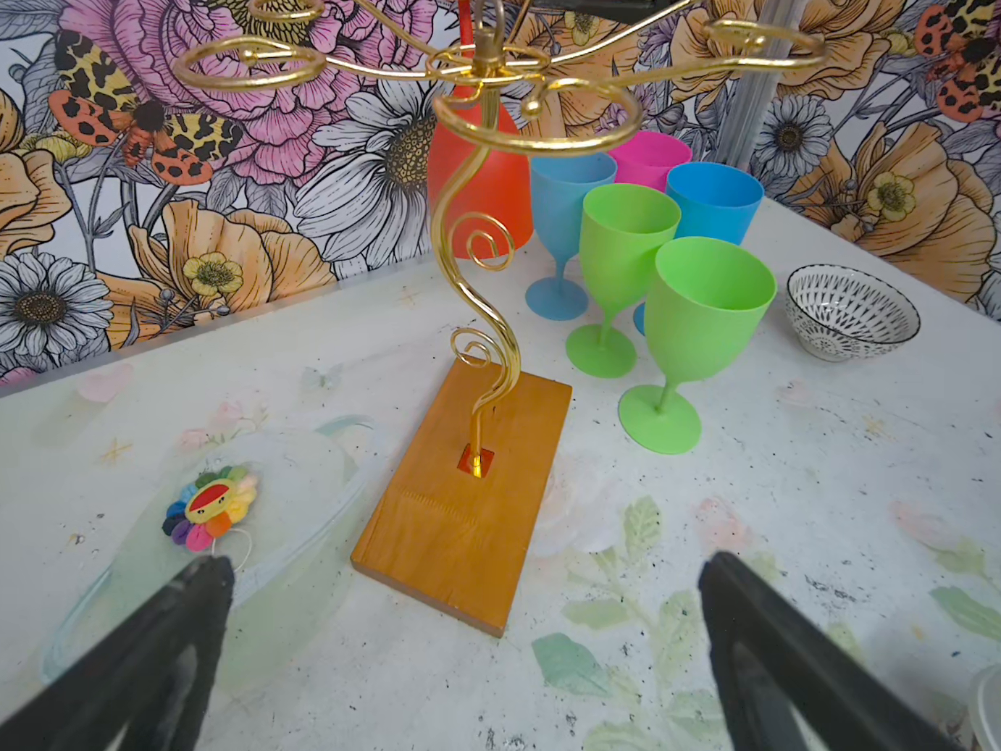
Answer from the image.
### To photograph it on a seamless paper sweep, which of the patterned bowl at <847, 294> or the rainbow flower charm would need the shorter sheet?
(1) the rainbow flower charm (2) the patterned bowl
(1)

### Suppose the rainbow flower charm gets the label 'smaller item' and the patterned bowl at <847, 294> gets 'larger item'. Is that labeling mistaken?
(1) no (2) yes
(1)

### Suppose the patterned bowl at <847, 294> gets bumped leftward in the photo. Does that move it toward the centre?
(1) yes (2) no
(1)

